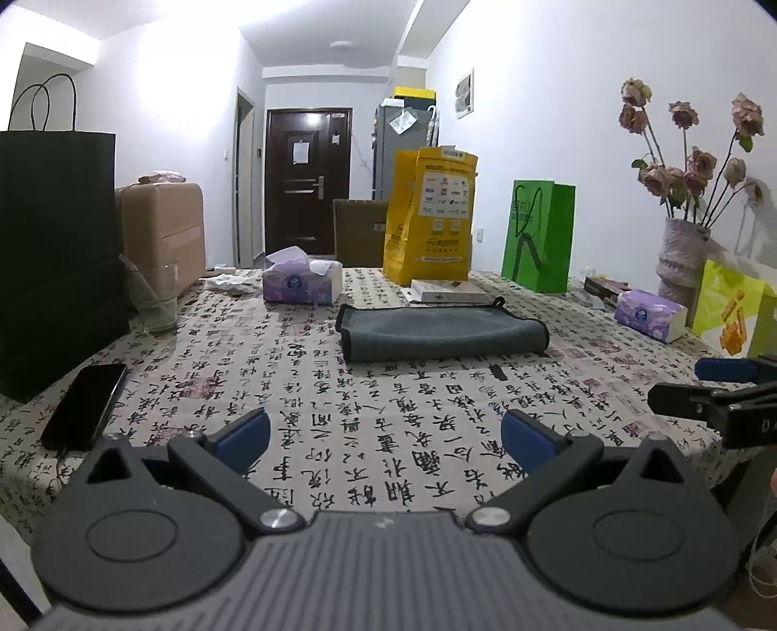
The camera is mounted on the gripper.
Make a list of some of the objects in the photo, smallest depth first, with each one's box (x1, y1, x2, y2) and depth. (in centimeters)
1. clear glass cup: [128, 263, 179, 332], 48.5 cm
2. gray folded mat: [336, 298, 549, 362], 50.1 cm
3. dried pink rose: [639, 165, 672, 199], 52.1 cm
4. beige case: [116, 183, 205, 294], 53.2 cm
5. purple tissue pack: [614, 289, 688, 343], 53.2 cm
6. dried pink rose: [622, 78, 652, 107], 53.8 cm
7. dried pink rose: [666, 166, 684, 184], 55.2 cm
8. dried pink rose: [619, 103, 648, 134], 56.5 cm
9. purple tissue pack: [262, 246, 343, 305], 63.6 cm
10. white box: [404, 280, 493, 304], 68.7 cm
11. yellow paper bag: [383, 147, 478, 286], 74.5 cm
12. green paper bag: [502, 180, 575, 293], 81.7 cm

